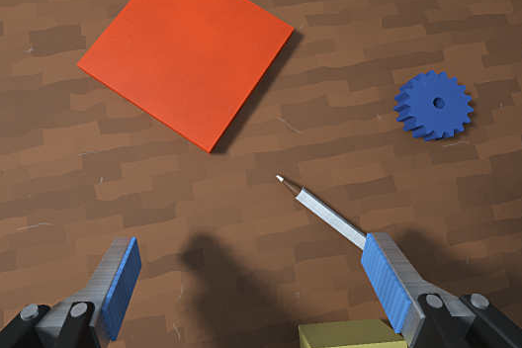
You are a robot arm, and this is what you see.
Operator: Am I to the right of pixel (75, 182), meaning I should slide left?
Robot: yes
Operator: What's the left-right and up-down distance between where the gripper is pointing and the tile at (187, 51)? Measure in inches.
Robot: left 1.3 in / up 2.8 in
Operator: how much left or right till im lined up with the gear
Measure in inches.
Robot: right 3.8 in
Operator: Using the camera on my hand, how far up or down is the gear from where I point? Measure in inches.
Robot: up 1.7 in
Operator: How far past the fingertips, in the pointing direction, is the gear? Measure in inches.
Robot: 2.2 in
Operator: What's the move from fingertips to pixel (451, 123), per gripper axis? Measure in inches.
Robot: right 4.4 in / up 1.5 in / forward 2.0 in
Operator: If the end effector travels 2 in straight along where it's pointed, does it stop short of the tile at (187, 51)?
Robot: yes
